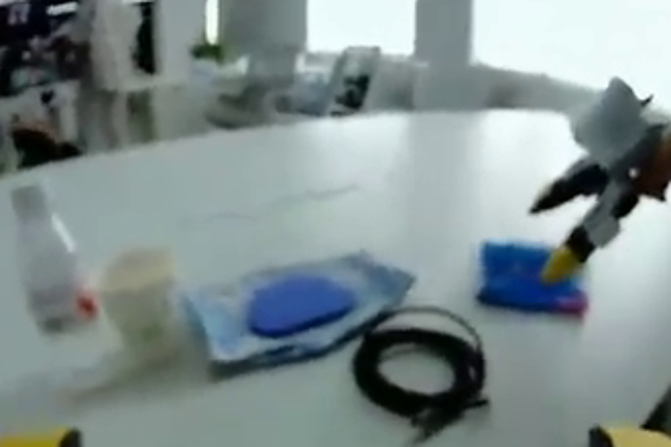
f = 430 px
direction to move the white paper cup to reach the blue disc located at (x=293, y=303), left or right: right
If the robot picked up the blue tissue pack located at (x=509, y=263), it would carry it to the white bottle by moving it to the left in the frame.
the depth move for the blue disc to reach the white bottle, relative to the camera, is closer
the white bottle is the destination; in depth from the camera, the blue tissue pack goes closer
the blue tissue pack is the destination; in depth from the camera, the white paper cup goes farther
